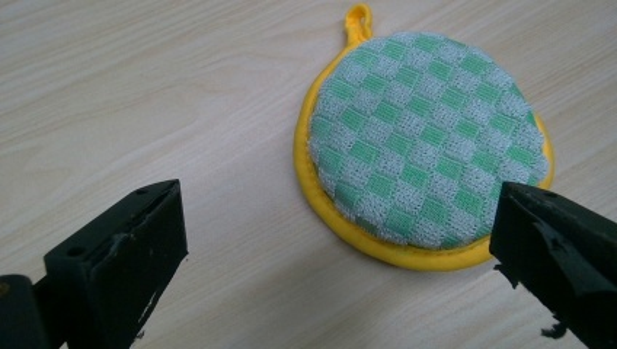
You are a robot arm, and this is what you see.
Input: i need the depth for point x=430, y=138
A) 8.1 cm
B) 14.3 cm
C) 4.6 cm
Output: B)
Input: What's the range from the camera to point x=370, y=44?
A) 7.8 cm
B) 15.9 cm
Output: B)
Input: How far does the camera sit from point x=379, y=117?
A) 14.7 cm
B) 26.7 cm
Output: A)
Input: Between point x=430, y=138 and point x=379, y=117, how far is it?
A) 2.5 cm
B) 5.3 cm
Output: A)
Input: What is the distance between the camera and point x=57, y=223?
A) 16.3 cm
B) 60.5 cm
C) 31.4 cm
D) 8.4 cm
Output: A)
Input: How much is the distance from point x=370, y=44 to point x=57, y=223?
A) 18.6 cm
B) 31.7 cm
C) 54.1 cm
D) 10.9 cm
Output: A)
Input: Say the depth of point x=178, y=47.
A) 11.4 cm
B) 19.4 cm
C) 4.0 cm
D) 6.7 cm
Output: B)
